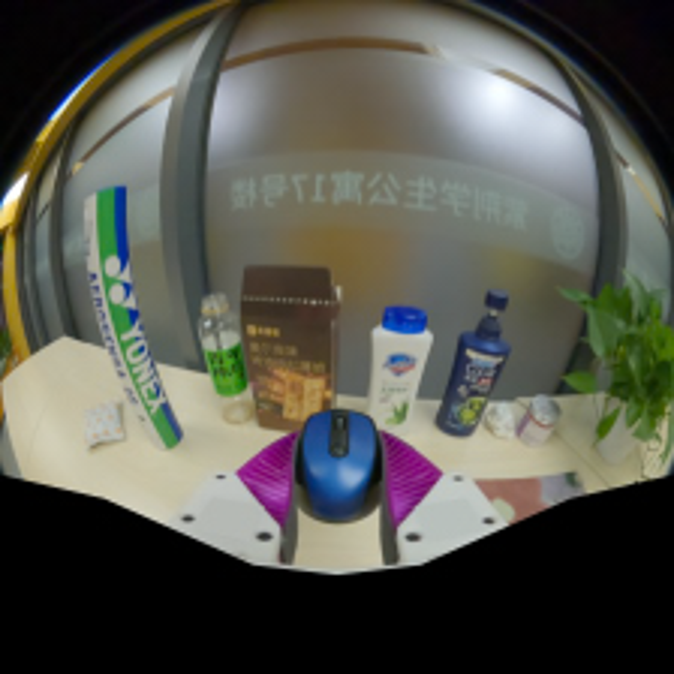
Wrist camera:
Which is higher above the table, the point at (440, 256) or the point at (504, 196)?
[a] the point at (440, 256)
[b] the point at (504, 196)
b
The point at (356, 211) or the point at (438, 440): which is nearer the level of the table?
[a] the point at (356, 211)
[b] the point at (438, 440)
b
